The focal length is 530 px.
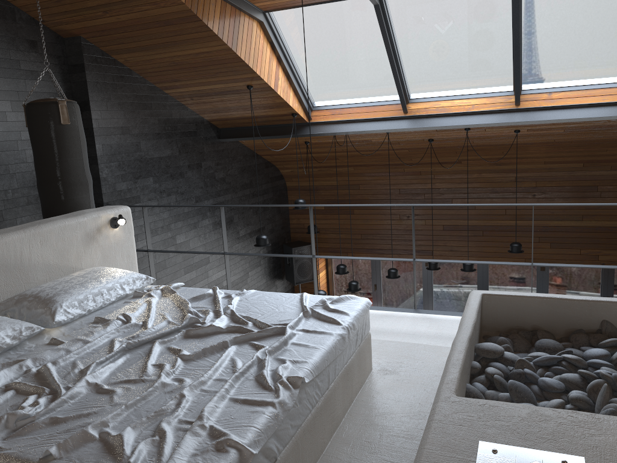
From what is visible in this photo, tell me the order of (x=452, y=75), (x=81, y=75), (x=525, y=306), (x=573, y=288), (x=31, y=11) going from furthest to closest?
1. (x=573, y=288)
2. (x=452, y=75)
3. (x=81, y=75)
4. (x=31, y=11)
5. (x=525, y=306)

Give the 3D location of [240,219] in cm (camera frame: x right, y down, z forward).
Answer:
(-105, -17, 831)

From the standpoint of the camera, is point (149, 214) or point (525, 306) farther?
point (149, 214)

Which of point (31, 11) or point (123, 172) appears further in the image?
point (123, 172)

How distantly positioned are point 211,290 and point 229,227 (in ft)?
15.7

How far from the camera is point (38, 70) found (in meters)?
5.08

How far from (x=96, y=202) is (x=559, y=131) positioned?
563 cm

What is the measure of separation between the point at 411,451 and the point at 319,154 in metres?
6.64

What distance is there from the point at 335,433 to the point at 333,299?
2.47 ft

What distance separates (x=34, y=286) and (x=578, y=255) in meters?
7.72

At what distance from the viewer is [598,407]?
2156mm

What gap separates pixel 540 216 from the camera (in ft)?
27.5

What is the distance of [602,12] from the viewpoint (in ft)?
17.1

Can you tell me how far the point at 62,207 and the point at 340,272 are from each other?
419cm

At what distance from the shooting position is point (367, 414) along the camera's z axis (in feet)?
8.59

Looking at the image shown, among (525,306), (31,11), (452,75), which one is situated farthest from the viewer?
(452,75)

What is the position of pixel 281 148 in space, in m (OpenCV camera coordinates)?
(-0.43, -1.29, 8.39)

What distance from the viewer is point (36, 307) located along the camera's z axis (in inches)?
114

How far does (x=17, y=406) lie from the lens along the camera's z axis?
6.65ft

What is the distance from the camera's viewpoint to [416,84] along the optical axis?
652 centimetres

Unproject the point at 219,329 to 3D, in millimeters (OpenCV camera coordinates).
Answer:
(-445, 492, 2656)

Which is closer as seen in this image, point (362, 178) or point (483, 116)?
point (483, 116)

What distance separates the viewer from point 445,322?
427 cm
